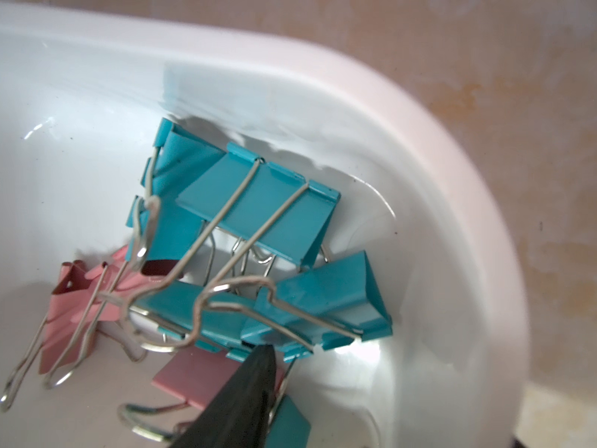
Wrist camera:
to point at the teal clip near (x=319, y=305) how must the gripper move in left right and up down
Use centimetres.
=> About 0.7 cm to the left and 1.9 cm up.
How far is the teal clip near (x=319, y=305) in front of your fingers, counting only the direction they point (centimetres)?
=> Approx. 0.8 cm.
